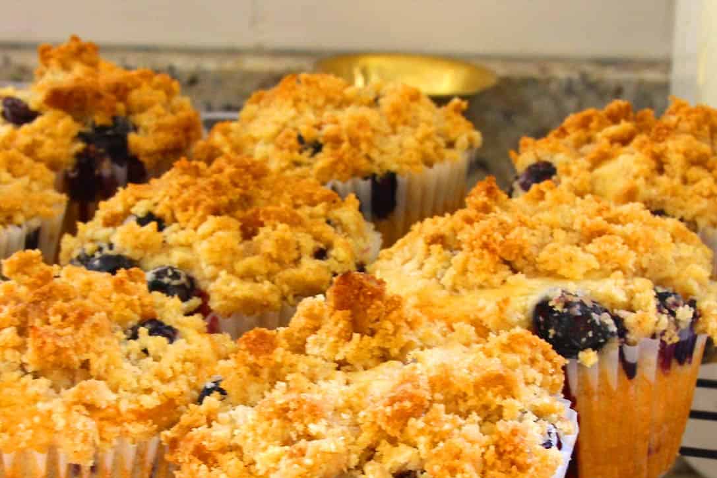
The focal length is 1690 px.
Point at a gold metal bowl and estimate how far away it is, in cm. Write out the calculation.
Location: (412, 72)
Edges: (317, 62), (496, 80)
Size in the image = sqrt((496 - 317)^2 + (80 - 62)^2) = 180 px
Real size: about 6.0 cm
Depth = focal length * real size / size in the image = 1690 * 6.0 / 180 = 56.3 cm
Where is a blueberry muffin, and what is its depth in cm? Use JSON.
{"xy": [377, 475], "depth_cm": 31.1}
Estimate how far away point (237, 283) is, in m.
0.392
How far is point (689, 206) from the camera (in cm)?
42.1
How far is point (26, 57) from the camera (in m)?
0.611
